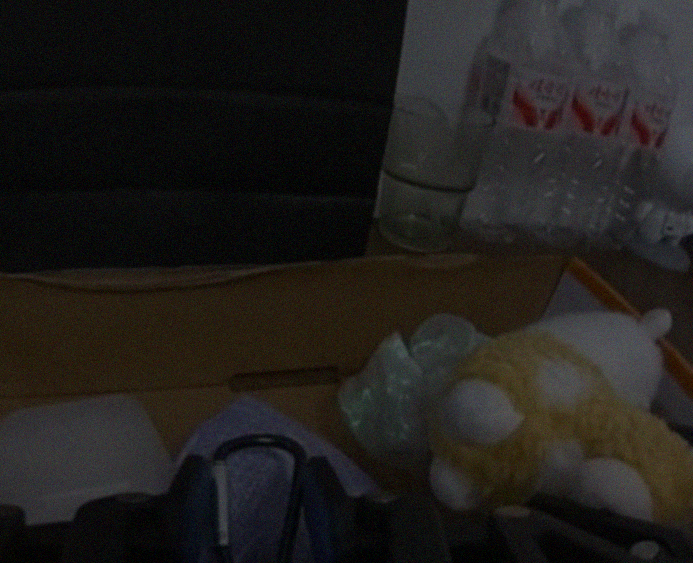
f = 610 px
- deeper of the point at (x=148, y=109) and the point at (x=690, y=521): The point at (x=148, y=109)
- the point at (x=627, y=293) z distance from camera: 18.8 in
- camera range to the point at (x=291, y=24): 12.3 in
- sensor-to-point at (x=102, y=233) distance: 13.5 in
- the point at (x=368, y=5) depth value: 12.4 in
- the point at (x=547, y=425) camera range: 6.6 in
